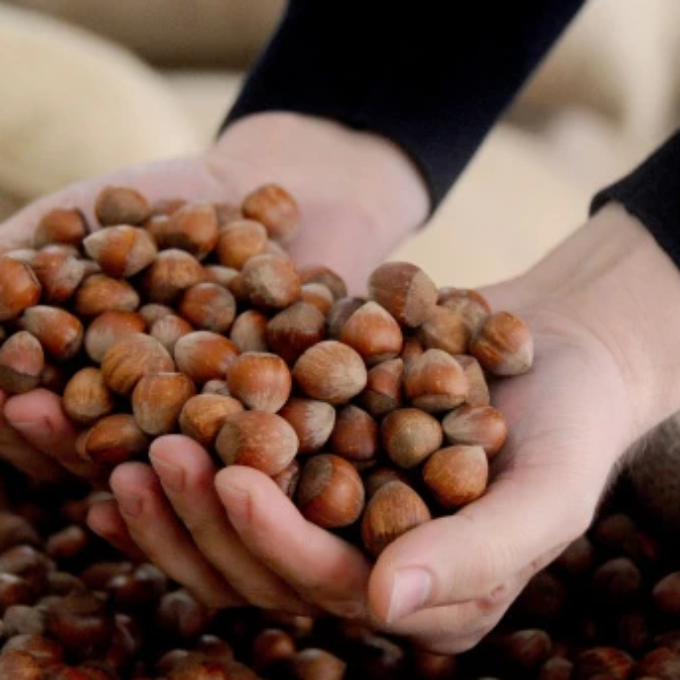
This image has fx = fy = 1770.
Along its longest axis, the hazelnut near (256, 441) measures 2 centimetres.
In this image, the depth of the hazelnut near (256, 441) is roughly 46 centimetres.
